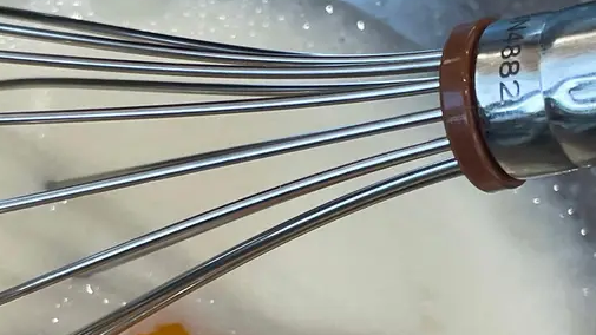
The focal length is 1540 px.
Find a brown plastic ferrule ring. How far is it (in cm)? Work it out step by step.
Location: (467, 110)
Opposite edges: (456, 26), (483, 190)
Apparent span = √((483 − 456)² + (190 − 26)²) = 166 px
True span ≈ 2.7 cm
Depth = focal length × true span ÷ apparent span = 1540 × 2.7 ÷ 166 = 25.0 cm
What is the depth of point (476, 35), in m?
0.25
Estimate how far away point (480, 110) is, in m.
0.25
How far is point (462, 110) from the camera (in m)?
0.25
